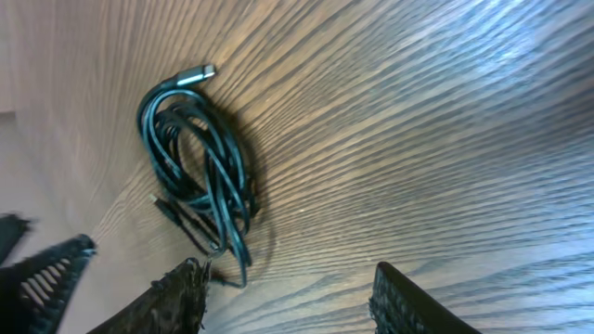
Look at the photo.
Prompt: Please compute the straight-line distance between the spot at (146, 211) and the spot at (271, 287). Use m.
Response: Approximately 0.219 meters

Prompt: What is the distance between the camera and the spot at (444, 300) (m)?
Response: Approximately 0.150 meters

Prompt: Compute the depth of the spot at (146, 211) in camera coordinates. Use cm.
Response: Approximately 38.1 centimeters

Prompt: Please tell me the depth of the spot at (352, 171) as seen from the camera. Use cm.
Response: Approximately 16.0 centimeters

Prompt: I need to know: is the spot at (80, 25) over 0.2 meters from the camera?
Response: Yes

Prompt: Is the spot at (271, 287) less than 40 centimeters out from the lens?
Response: Yes

